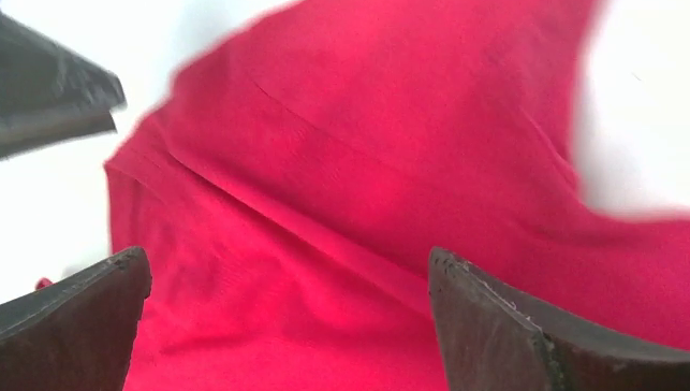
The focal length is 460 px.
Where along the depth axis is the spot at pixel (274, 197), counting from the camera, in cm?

Approximately 25.1 centimeters

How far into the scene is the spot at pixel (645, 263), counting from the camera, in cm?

Approximately 18.5 centimeters

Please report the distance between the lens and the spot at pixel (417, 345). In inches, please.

Approximately 8.3 inches

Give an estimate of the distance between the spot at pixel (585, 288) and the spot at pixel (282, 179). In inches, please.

Approximately 5.9 inches

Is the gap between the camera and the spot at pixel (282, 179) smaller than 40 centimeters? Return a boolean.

True

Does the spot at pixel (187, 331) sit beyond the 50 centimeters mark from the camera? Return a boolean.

False

